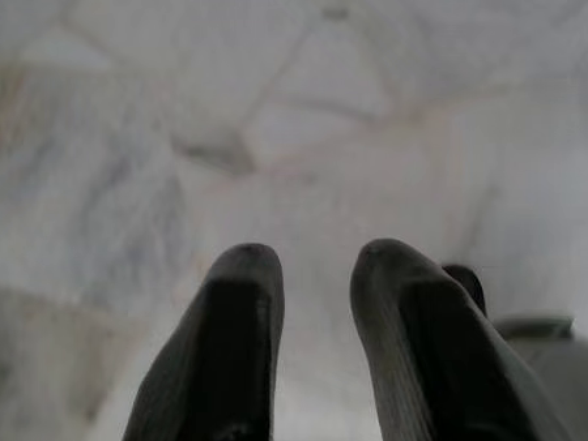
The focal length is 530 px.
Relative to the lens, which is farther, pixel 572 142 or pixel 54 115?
pixel 54 115

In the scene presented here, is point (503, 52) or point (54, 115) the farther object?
point (54, 115)

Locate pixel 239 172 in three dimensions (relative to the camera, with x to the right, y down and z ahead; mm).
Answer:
(-71, -62, 695)

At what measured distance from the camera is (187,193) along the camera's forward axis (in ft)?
2.301

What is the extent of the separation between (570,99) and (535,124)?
0.052m

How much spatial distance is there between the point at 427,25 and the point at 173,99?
0.347m

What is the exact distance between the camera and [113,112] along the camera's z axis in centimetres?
73.6

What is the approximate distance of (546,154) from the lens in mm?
654

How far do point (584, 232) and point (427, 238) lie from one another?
7.20 inches

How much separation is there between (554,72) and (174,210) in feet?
1.669

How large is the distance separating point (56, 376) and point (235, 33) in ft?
1.723

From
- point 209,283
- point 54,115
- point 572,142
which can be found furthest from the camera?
point 54,115

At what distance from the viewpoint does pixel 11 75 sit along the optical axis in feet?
2.634

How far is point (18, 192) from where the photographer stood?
751mm

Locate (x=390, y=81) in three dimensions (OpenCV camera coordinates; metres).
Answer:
(0.122, -0.177, 0.682)

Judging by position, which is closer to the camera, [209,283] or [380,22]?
[209,283]

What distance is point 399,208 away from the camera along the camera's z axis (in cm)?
66.7

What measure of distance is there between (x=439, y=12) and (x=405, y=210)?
258mm

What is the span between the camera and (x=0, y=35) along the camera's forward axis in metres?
0.824

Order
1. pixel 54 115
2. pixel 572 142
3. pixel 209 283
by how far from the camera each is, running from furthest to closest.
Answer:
pixel 54 115 > pixel 572 142 > pixel 209 283

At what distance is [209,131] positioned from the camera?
27.80 inches

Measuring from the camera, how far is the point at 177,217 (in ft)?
2.297

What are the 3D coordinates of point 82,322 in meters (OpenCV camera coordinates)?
(-0.284, 0.138, 0.707)
